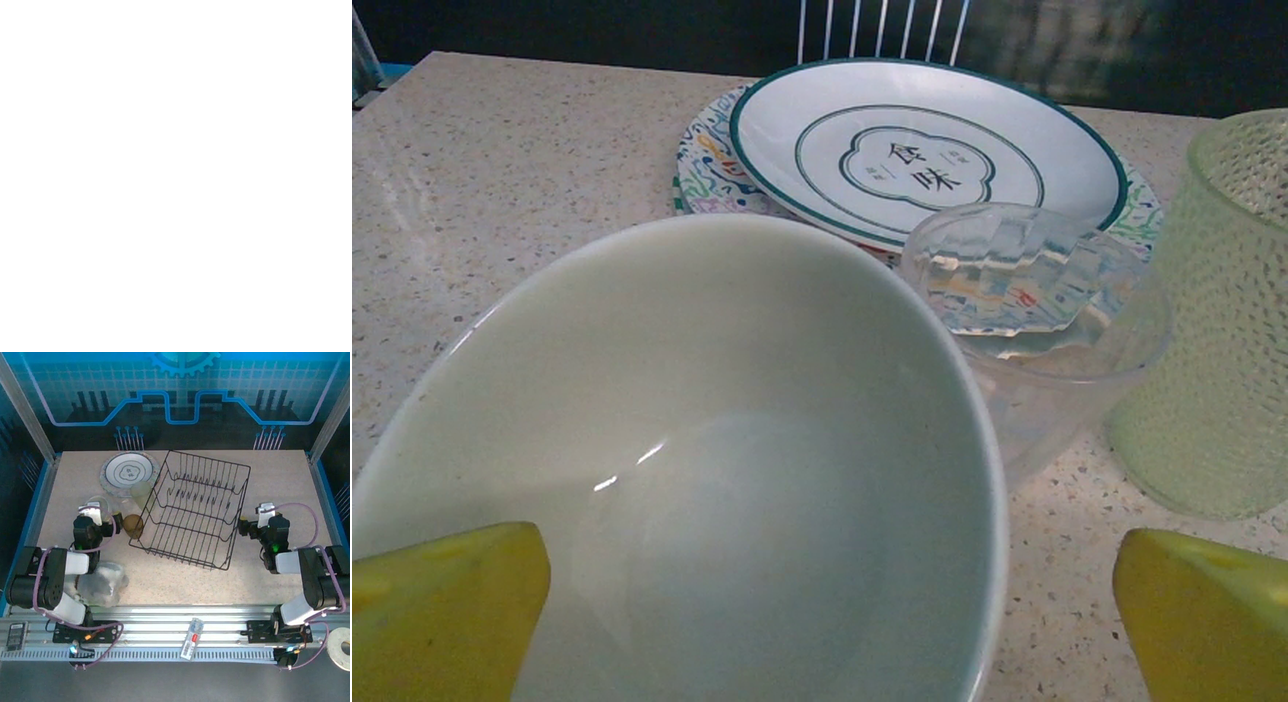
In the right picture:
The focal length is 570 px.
Along the gripper's pointing direction, the patterned plate at [706, 176] lies ahead of the fingertips by 22.0 cm.
Between the green-rimmed white plate at [922, 163] and the pale green cup at [1229, 336], the end effector is closest to the pale green cup.
Relative to my fingers, the patterned plate at [706, 176] is on my left.
